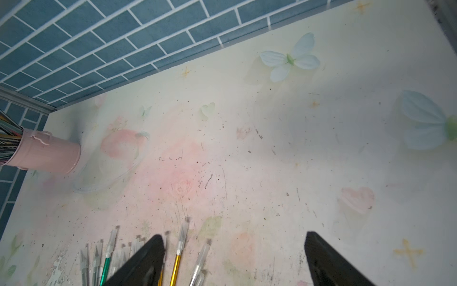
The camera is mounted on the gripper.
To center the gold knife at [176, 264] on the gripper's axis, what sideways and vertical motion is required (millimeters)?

Left by 94 mm, down by 202 mm.

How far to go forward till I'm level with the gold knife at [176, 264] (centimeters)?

10.0 cm.

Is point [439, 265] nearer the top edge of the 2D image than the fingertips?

No.

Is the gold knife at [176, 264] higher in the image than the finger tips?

No.

